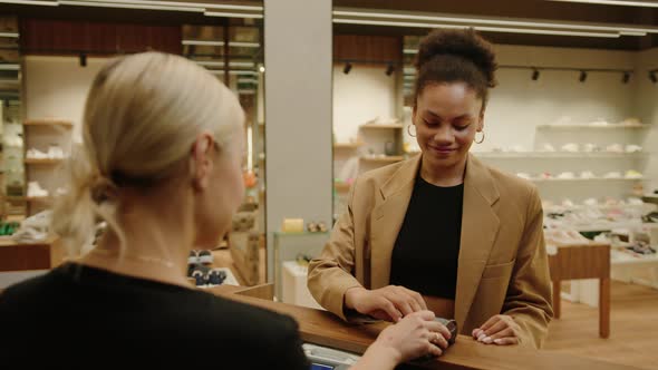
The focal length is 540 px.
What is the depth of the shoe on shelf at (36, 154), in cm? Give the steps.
Edge pixels: (25, 153), (47, 153)
Physical span ≈ 32.0 cm
Span in pixels = 47 - 25 = 22 px
Distance = focal length * physical span / span in pixels = 540 * 32.0 / 22 = 785.5 cm
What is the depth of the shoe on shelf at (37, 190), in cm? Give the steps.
Edge pixels: (26, 192), (48, 192)
Physical span ≈ 32.0 cm
Span in pixels = 48 - 26 = 22 px
Distance = focal length * physical span / span in pixels = 540 * 32.0 / 22 = 785.5 cm
